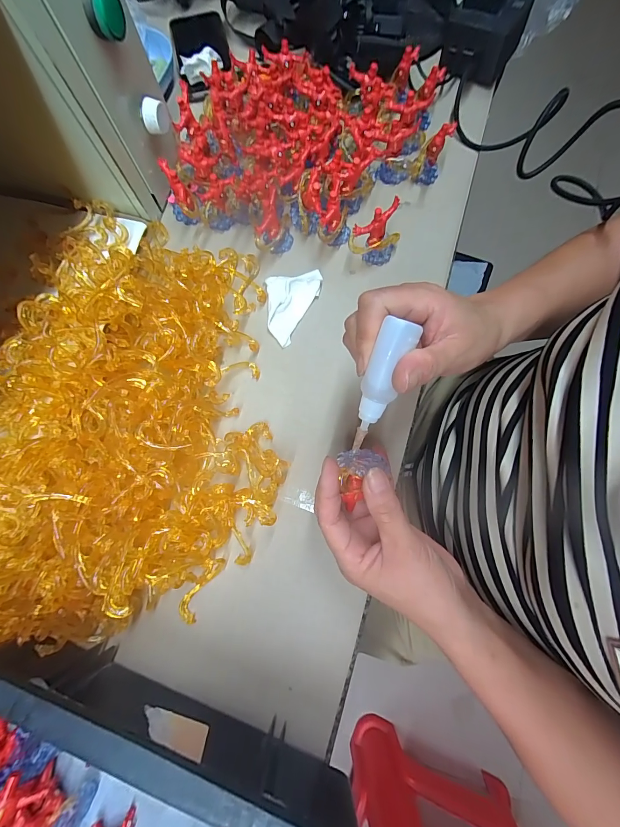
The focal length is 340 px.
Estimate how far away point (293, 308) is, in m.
0.332
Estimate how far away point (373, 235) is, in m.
0.319
